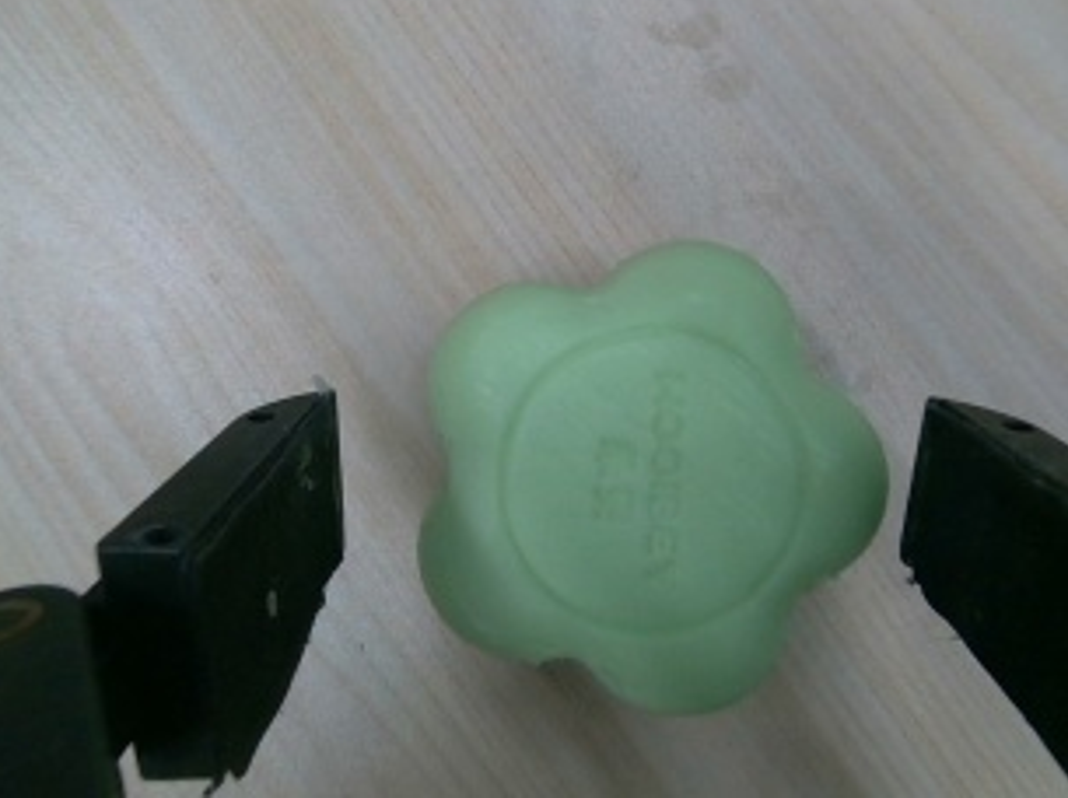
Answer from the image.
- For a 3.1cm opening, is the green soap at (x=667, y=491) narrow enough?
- no
